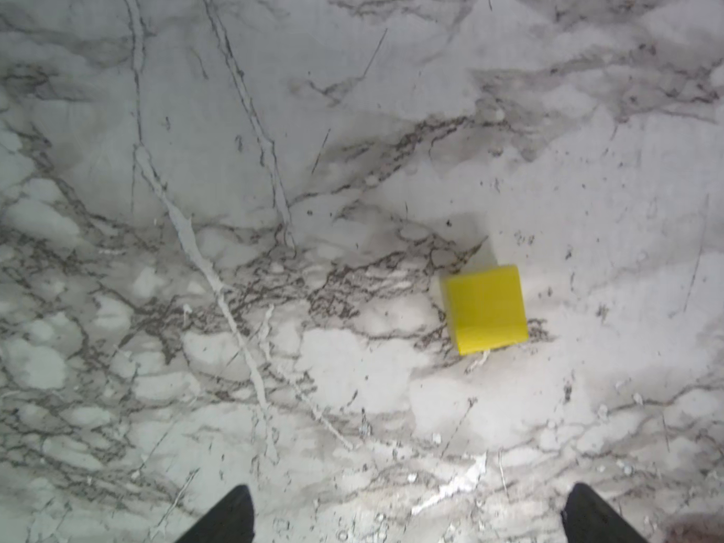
[request] sideways and vertical correction to aim the gripper at the yellow block at (487, 324)?
[reply] About 36 millimetres right and 16 millimetres up.
[request] How far past the fingertips, in the pointing direction, is the yellow block at (487, 324)?
[reply] 65 millimetres forward.
